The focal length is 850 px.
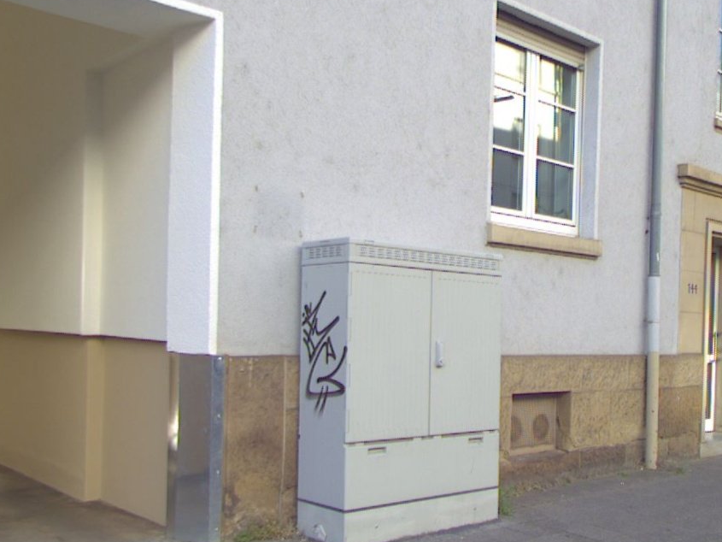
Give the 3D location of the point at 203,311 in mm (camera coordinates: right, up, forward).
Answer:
(-946, -244, 5228)

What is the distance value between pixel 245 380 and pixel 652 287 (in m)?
4.63

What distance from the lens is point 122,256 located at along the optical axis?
6152mm

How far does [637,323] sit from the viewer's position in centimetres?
806

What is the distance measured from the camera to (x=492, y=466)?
6.67m

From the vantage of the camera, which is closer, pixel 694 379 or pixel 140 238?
pixel 140 238

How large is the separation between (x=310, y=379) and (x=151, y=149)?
6.01 feet

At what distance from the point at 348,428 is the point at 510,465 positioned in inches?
87.8

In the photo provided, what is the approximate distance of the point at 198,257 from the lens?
5.25 meters

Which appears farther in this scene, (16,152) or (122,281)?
(16,152)

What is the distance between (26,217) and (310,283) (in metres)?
3.07

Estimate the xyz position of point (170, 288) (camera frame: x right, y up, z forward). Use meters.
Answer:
(-1.18, -0.11, 5.42)

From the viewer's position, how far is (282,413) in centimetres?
542

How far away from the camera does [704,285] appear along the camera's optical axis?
886cm

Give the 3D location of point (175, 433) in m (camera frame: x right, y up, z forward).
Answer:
(-1.15, -0.97, 5.31)

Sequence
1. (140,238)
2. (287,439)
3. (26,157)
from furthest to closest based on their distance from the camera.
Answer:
(26,157) > (140,238) > (287,439)

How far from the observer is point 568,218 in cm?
769

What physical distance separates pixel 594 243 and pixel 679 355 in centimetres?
186

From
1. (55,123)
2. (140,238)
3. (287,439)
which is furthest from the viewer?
(55,123)

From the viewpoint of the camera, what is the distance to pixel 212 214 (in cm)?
521

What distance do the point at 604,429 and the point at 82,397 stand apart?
178 inches

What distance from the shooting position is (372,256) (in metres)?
5.25

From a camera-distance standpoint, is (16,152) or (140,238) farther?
(16,152)
